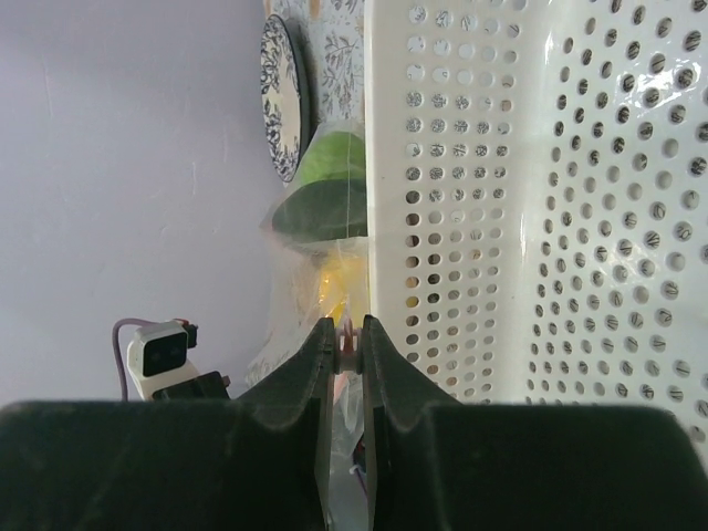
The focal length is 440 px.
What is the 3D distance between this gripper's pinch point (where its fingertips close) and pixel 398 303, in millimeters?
100

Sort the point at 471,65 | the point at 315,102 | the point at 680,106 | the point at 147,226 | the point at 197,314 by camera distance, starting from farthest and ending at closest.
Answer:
the point at 197,314 → the point at 147,226 → the point at 315,102 → the point at 471,65 → the point at 680,106

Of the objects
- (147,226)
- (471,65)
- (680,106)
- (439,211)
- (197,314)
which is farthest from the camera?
(197,314)

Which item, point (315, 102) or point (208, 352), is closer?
point (315, 102)

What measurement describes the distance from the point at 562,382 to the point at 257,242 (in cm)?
64.5

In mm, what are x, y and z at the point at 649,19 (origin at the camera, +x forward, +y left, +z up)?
(160, -110, 93)

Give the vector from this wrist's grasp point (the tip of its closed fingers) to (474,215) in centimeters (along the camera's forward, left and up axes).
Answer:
(8.9, -6.7, 4.9)

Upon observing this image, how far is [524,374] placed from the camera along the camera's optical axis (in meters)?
0.26

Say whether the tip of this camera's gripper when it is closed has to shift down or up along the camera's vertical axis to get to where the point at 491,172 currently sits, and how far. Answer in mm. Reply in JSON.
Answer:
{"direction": "up", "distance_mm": 71}

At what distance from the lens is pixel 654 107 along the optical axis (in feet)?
0.54

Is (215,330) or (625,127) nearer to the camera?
(625,127)

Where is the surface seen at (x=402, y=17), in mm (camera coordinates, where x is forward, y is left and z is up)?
(187, -21, 110)

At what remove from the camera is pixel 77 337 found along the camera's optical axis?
728 mm

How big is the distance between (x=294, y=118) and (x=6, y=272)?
0.51 m

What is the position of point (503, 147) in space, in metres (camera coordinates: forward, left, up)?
(0.227, -0.078, 0.064)

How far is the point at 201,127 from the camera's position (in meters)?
0.72

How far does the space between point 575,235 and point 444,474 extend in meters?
0.20

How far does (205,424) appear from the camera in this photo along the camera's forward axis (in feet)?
0.11

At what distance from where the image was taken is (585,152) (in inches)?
7.63

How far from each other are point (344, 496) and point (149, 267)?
51.1 centimetres

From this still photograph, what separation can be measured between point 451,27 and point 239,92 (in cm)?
61.1

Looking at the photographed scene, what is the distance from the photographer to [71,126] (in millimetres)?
651

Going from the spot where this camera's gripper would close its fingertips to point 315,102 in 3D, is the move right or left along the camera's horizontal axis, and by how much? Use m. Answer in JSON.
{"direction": "left", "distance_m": 0.046}

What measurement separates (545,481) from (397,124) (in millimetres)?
194

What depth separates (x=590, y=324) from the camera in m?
0.21

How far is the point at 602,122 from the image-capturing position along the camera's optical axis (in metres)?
0.18

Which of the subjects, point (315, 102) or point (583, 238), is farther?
point (315, 102)
